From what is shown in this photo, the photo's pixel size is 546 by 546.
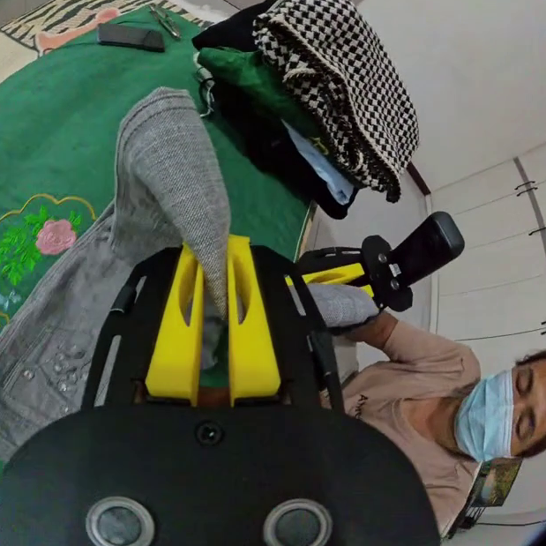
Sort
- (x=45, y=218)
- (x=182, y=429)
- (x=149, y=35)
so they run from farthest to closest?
(x=149, y=35)
(x=45, y=218)
(x=182, y=429)

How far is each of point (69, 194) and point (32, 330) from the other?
270 millimetres

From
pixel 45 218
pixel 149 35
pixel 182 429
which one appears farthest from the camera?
pixel 149 35

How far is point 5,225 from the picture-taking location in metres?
0.269

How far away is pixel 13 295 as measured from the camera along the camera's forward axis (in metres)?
0.276

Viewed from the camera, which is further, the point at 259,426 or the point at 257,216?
the point at 257,216

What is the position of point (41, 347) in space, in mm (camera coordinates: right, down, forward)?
(-377, 143, 290)

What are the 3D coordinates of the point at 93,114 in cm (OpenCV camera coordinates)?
(-39.3, -36.0, 38.6)

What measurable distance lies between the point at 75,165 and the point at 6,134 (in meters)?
0.186

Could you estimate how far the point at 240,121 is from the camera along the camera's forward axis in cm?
60.9

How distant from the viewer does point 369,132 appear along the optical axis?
0.548 meters

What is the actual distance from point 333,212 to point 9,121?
884 mm

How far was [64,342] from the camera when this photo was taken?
31.8cm

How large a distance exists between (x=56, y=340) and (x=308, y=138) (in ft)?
2.325

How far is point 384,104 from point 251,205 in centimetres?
46.8

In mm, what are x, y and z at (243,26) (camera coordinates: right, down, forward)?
(-37, -647, 454)

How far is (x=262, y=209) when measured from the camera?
658 millimetres

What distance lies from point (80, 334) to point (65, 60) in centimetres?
67.7

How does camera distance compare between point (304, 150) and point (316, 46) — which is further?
point (304, 150)

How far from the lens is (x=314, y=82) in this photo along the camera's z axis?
44.5 centimetres

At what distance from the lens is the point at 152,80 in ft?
1.594

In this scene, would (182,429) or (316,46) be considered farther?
(316,46)

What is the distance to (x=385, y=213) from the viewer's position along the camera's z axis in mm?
2440
